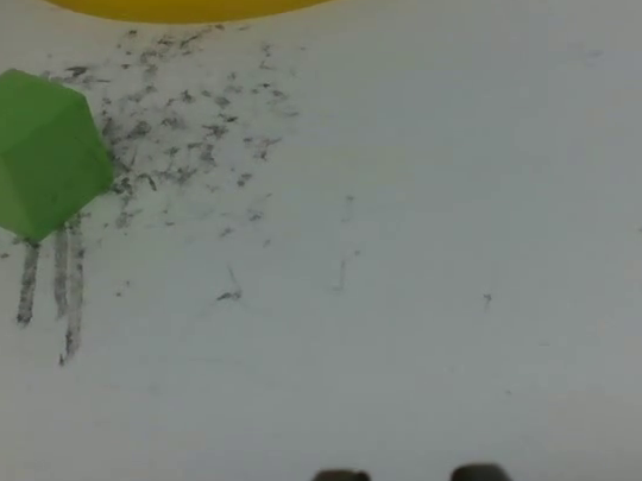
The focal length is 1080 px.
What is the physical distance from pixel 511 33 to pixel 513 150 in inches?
2.62

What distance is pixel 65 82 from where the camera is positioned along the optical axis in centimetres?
40.3

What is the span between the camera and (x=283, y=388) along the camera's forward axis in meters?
0.28

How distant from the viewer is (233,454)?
0.887ft

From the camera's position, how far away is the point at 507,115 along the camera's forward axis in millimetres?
358

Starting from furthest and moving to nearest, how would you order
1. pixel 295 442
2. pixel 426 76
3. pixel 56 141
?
pixel 426 76, pixel 56 141, pixel 295 442

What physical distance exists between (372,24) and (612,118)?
105 millimetres

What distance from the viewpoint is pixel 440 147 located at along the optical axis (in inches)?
13.77

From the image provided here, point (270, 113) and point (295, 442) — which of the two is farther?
point (270, 113)

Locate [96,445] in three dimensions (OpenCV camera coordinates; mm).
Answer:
(-57, 53, 278)

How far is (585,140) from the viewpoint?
34.4 centimetres

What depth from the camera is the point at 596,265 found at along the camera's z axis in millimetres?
303

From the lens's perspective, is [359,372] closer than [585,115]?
Yes

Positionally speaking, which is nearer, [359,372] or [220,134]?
[359,372]

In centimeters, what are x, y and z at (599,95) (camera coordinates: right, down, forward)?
(9.3, -4.9, 36.0)

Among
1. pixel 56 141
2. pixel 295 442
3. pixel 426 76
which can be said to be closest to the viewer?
pixel 295 442

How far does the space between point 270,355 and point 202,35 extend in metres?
0.17

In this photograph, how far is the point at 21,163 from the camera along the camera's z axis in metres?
0.32

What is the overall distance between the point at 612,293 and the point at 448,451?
0.227ft

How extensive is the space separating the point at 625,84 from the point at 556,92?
0.02 meters

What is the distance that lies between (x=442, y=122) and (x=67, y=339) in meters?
0.14

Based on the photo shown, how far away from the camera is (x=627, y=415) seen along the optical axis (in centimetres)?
26.5

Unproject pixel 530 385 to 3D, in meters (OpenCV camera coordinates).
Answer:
(0.054, 0.037, 0.275)
